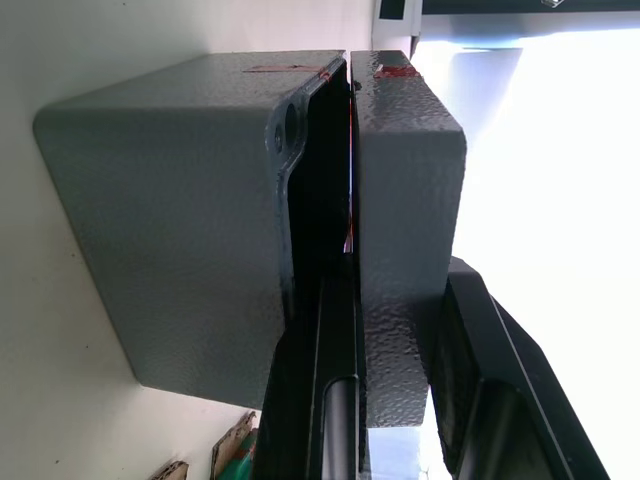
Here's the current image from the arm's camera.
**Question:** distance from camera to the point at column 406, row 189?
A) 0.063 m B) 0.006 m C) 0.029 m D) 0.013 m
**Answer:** A

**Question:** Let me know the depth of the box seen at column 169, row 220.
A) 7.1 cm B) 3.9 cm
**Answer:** A

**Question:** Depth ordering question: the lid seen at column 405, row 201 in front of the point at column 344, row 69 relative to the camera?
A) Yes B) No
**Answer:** A

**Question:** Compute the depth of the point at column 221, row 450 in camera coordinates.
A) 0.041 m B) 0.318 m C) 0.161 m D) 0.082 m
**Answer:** C

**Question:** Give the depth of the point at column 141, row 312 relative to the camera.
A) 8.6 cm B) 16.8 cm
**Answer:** A

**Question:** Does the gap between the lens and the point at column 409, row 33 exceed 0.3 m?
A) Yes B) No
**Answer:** A

